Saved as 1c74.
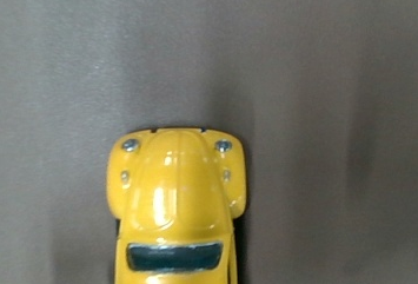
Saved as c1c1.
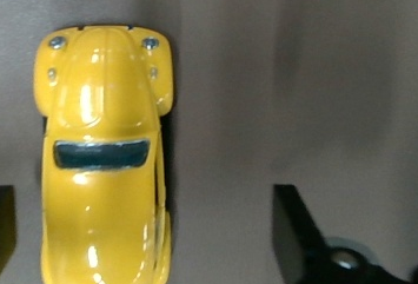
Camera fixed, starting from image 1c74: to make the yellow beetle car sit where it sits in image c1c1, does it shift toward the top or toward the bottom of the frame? toward the top
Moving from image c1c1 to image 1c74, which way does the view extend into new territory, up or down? up
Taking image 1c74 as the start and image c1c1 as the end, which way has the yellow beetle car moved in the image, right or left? left
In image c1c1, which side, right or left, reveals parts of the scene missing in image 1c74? right
